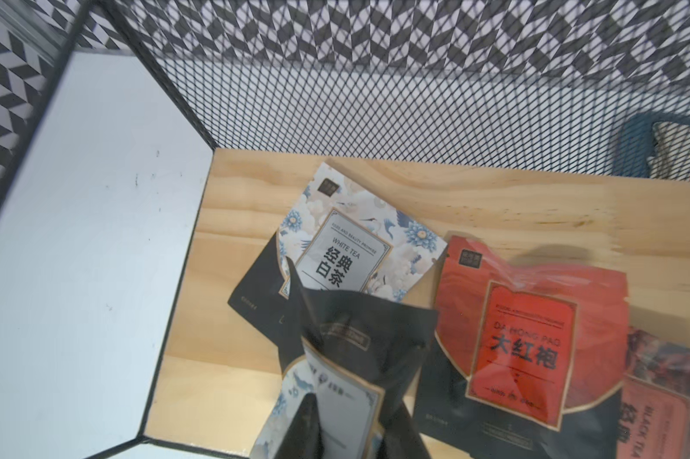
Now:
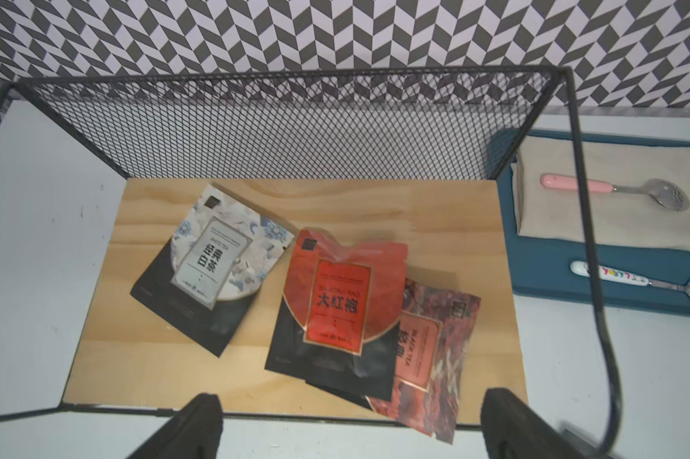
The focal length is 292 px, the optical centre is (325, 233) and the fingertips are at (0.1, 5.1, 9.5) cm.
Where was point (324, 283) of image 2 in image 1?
[502, 319]
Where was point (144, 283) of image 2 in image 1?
[245, 291]
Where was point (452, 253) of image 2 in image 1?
[682, 290]
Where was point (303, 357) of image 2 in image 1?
[467, 420]
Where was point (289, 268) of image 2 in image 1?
[438, 289]
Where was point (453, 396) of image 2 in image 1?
out of view
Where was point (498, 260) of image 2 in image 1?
out of view
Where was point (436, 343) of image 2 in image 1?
[684, 431]
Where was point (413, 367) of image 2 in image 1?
out of view
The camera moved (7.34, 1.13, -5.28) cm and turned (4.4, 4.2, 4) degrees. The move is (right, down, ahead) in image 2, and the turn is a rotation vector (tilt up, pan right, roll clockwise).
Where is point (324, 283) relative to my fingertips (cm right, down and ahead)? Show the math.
Same point in image 1: (502, 319)
Lens distortion: small
Corrected for the turn = (502, 319) rotated by (-4.4, -4.2, -4) degrees = (484, 328)
Parallax in x = 484 − 324 = 160 px
Pixels from centre = 484 − 325 = 159 px
Depth = (focal length × move right − pixels from centre × move ahead) ÷ parallax = (292 × 7.34 − 159 × (-5.28)) ÷ 160 = (2143.28 − (-839.52)) ÷ 160 = 2982.8 ÷ 160 = 18.6 cm
Right of the camera ≈ -0.1 cm
Down from the camera ≈ 3.0 cm
Offset = (right, down, depth) − fingertips = (-0.1, 3.0, 18.6) − (0.1, 5.1, 9.5) = (-0.2, -2.1, 9.1) cm
Would the fingertips close on that exact spot? no
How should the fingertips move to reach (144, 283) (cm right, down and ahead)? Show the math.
Same point in image 1: (245, 291)
Lens distortion: small
Corrected for the turn = (245, 291) rotated by (-4.4, -4.2, -4) degrees = (225, 323)
Parallax in x = 225 − 144 = 81 px
Pixels from centre = 225 − 325 = -100 px
Depth = (focal length × move right − pixels from centre × move ahead) ÷ parallax = (292 × 7.34 − (-100) × (-5.28)) ÷ 81 = (2143.28 − 528) ÷ 81 = 1615.28 ÷ 81 = 19.9 cm
Right of the camera ≈ -12.5 cm
Down from the camera ≈ 3.2 cm
Offset = (right, down, depth) − fingertips = (-12.5, 3.2, 19.9) − (0.1, 5.1, 9.5) = (-12.6, -1.9, 10.4) cm
Would the fingertips close on that exact spot? no
